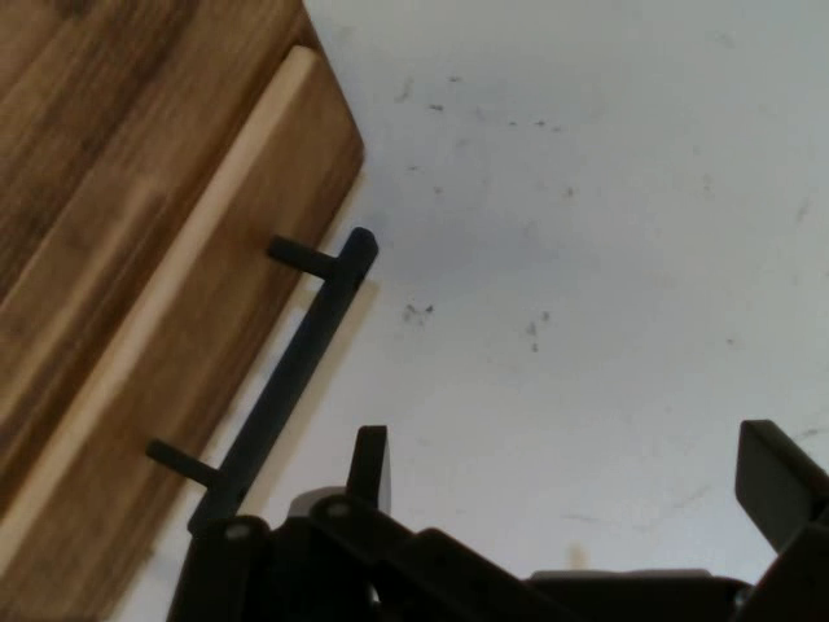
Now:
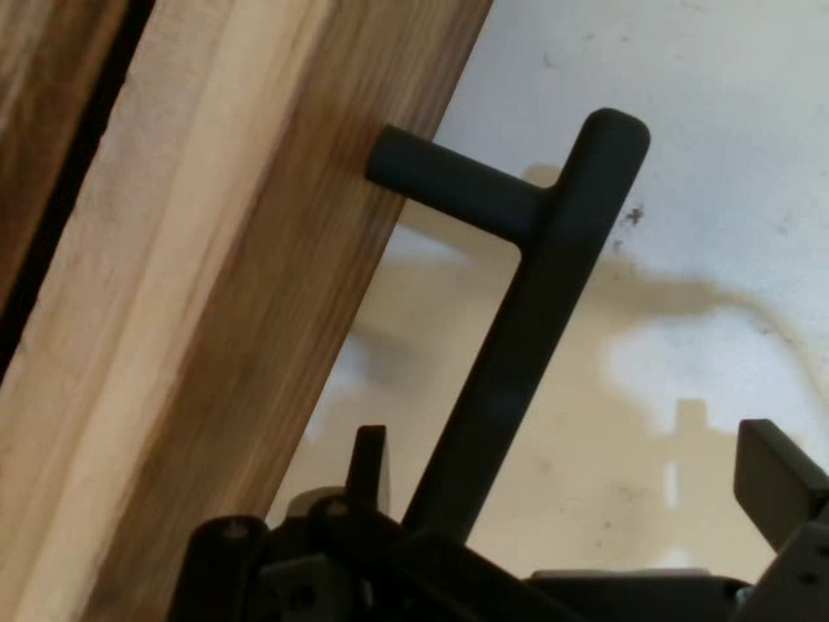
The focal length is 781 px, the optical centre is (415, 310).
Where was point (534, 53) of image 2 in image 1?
[386, 239]
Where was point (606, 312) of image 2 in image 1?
[414, 353]
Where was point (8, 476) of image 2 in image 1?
[141, 331]
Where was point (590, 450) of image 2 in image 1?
[403, 421]
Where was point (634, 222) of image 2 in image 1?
[428, 312]
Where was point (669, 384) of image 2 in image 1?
[442, 386]
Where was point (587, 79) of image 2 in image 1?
[409, 250]
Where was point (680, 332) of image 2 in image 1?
[448, 362]
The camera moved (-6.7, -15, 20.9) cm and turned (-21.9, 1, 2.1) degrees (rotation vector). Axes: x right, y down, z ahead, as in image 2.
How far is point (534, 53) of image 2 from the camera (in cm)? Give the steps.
Same point in image 1: (386, 239)
Lens distortion: small
Corrected for the turn = (386, 239) rotated by (21.9, -1, -2.1) degrees = (359, -88)
Parallax in x = 359 - 534 = -175 px
Pixels from centre = 359 - 415 = -56 px
Depth = (focal length * move right - pixels from centre * move ahead) / parallax = (781 * (-6.7) - (-56) * 20.9) / (-175) = (-5232.7 - (-1170.4)) / (-175) = -4062.3 / (-175) = 23.2 cm
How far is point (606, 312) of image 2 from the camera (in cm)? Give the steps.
Same point in image 1: (414, 353)
Lens distortion: small
Corrected for the turn = (414, 353) rotated by (21.9, -1, -2.1) degrees = (396, 45)
Parallax in y = 45 - 312 = -267 px
Pixels from centre = 45 - 310 = -265 px
Depth = (focal length * move down - pixels from centre * move ahead) / parallax = (781 * (-15) - (-265) * 20.9) / (-267) = (-11715 - (-5538.5)) / (-267) = -6176.5 / (-267) = 23.1 cm
